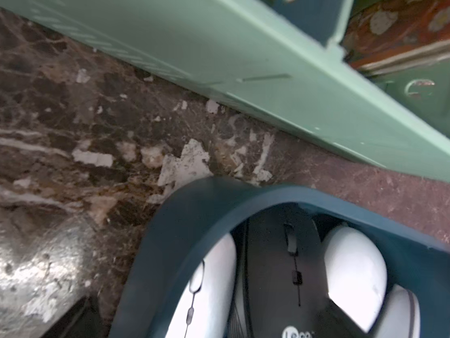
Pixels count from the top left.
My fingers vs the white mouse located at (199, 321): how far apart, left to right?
left by 0.3 cm
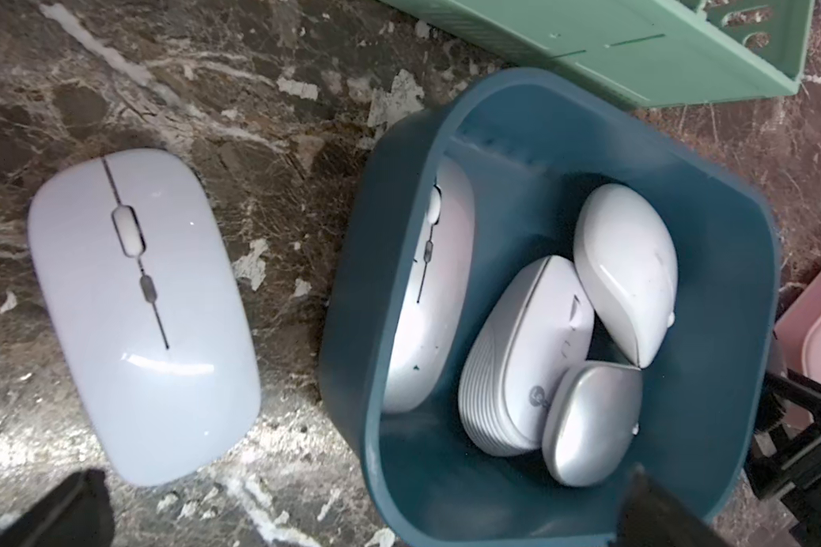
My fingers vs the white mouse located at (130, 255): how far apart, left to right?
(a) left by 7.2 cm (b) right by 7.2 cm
a
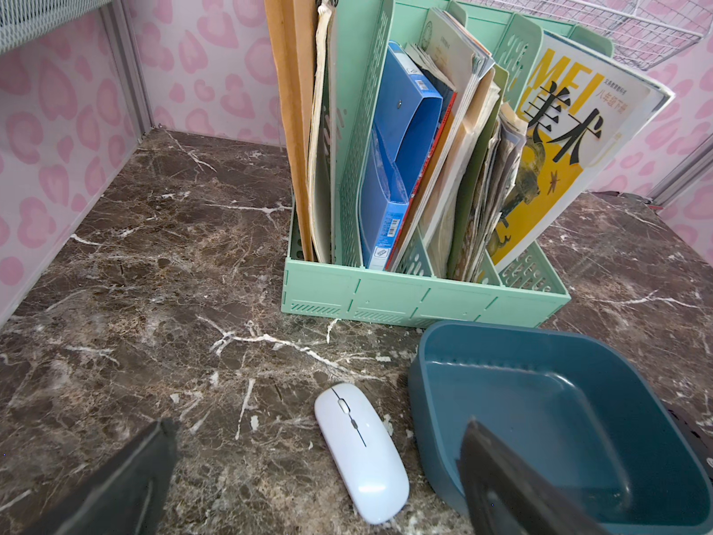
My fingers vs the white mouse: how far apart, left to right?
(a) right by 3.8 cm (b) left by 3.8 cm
a
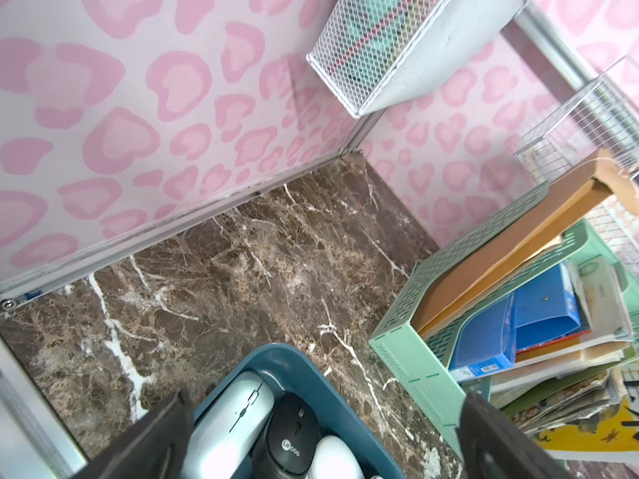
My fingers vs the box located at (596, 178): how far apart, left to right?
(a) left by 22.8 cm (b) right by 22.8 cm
b
